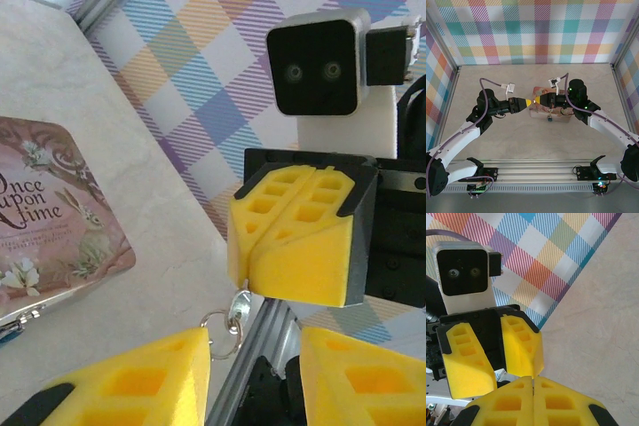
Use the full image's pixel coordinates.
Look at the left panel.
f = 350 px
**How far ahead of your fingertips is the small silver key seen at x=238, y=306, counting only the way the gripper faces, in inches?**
Approximately 0.7 in.

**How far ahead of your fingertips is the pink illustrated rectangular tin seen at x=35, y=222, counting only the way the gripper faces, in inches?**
Approximately 7.6 in.

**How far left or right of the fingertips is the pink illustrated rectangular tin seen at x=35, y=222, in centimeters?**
Maybe 18.5 cm to the left.

